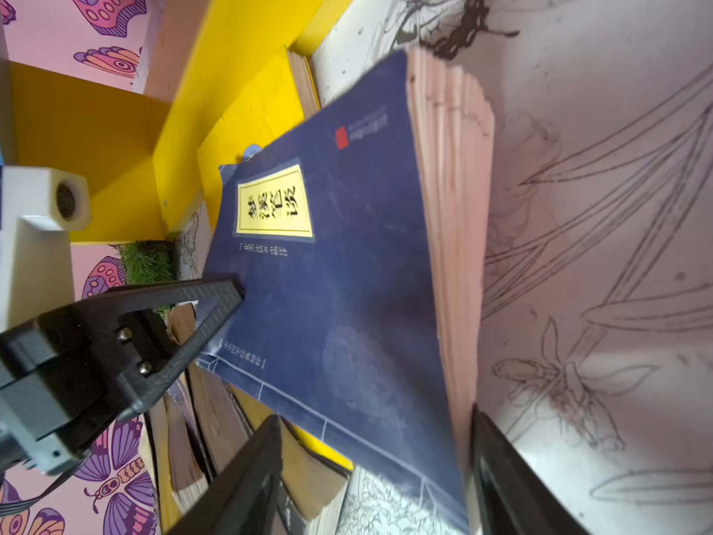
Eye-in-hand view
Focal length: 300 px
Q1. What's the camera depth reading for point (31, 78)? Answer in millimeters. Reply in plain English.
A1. I'd say 352 millimeters.

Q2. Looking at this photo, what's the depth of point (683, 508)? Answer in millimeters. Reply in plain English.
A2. 78 millimeters.

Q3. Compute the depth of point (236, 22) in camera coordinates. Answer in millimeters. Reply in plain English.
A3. Roughly 215 millimeters from the viewpoint.

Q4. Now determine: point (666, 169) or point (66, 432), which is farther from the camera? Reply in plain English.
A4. The farther one is point (66, 432).

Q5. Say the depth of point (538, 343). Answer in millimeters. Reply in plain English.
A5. 101 millimeters or so.

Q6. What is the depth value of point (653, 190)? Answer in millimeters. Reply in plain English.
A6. The camera is 77 millimeters from point (653, 190).

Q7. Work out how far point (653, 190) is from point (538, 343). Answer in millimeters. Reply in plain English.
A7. About 53 millimeters apart.

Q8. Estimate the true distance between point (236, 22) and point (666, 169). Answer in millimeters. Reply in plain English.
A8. 258 millimeters

